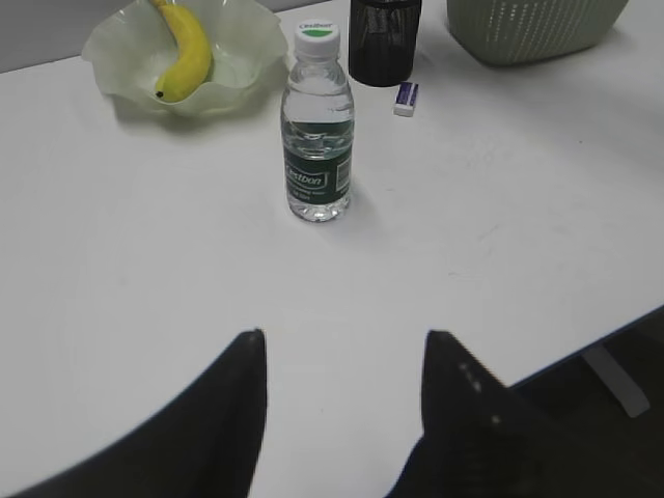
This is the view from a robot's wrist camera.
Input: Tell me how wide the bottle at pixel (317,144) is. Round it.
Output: 5 cm
